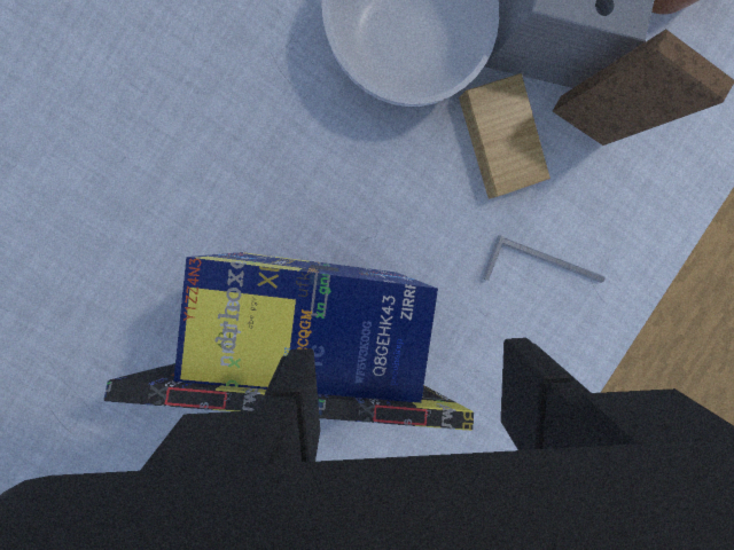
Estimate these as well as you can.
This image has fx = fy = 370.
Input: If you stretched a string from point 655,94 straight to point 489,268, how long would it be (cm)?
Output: 11.5 cm
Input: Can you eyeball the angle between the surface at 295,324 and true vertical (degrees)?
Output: 90 deg
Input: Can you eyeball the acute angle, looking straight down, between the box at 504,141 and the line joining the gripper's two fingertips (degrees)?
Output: 74 deg
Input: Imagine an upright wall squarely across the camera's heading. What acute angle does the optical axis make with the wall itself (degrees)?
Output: 8 deg
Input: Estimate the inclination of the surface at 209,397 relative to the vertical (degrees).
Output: 77 deg
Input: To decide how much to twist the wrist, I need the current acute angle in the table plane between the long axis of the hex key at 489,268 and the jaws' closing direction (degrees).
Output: 23 deg
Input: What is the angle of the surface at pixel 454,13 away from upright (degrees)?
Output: 49 deg
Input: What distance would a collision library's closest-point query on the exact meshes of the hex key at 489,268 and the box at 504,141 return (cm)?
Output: 2.3 cm
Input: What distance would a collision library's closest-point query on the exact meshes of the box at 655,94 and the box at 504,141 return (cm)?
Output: 1.9 cm
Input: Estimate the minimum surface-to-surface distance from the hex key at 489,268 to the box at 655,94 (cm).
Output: 7.6 cm
